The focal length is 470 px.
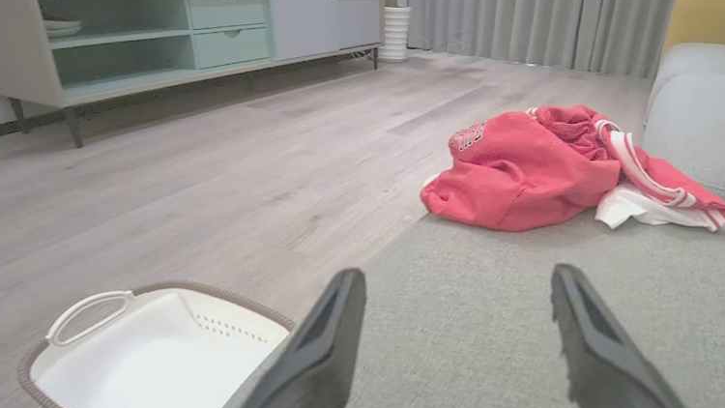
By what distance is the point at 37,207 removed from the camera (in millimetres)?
1395

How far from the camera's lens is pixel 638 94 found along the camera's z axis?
2.78 metres

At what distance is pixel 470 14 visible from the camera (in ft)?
12.88

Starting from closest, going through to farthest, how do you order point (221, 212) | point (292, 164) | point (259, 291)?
1. point (259, 291)
2. point (221, 212)
3. point (292, 164)

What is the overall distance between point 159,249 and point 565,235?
1016mm

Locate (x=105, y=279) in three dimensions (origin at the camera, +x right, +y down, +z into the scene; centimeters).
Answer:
(-52.2, 16.0, 107.0)

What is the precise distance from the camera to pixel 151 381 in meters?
0.67

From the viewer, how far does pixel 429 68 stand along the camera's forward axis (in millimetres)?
3404

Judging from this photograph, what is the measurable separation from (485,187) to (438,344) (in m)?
0.18

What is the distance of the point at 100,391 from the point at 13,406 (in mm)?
223

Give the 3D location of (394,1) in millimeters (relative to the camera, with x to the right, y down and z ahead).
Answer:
(247, -1478, 3574)

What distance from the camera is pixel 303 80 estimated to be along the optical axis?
2.91 meters

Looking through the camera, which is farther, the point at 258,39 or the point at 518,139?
the point at 258,39

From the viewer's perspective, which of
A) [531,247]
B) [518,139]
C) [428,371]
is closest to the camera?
[428,371]

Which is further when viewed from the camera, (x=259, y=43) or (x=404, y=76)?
(x=404, y=76)

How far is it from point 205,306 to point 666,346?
2.062 feet

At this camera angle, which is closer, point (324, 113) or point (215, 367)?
point (215, 367)

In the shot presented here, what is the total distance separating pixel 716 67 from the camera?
1494 mm

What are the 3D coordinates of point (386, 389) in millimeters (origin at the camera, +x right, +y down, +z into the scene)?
(13, 107, 269)

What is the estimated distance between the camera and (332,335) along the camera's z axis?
0.09m

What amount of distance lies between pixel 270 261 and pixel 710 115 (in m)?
0.99

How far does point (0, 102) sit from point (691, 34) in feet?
10.46

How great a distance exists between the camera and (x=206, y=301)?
2.384ft
